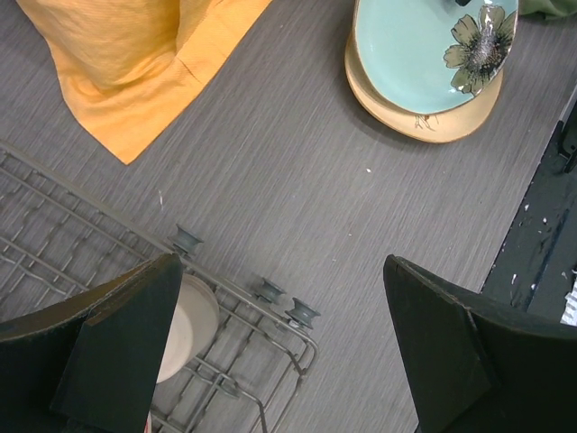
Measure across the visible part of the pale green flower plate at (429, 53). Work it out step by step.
Real size ~ 17.2 cm
Opposite edges: (359, 57), (506, 57)
Apparent size = 506 - 359 = 147 px
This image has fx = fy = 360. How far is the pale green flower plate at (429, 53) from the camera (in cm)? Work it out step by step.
Depth = focal length * real size / apparent size = 360 * 17.2 / 147 = 42.1 cm
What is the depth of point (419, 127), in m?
0.418
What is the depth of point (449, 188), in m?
0.433
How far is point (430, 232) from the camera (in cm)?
42.2
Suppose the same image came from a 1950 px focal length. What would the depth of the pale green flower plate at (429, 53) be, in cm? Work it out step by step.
Depth = focal length * real size / apparent size = 1950 * 17.2 / 147 = 228.2 cm
